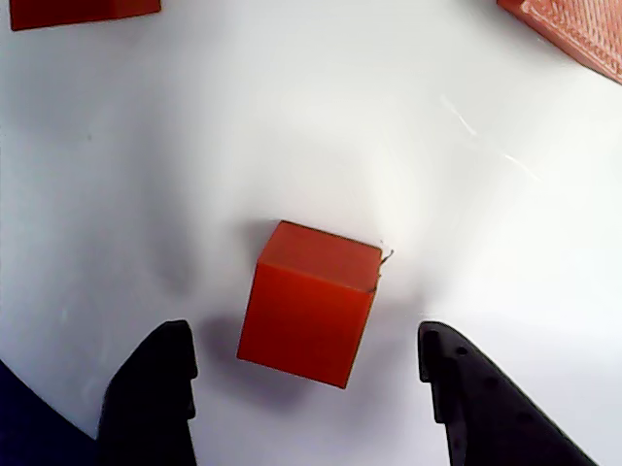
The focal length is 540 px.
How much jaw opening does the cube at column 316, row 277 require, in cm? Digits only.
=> 1.9
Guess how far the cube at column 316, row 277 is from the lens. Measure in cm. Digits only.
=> 8.6
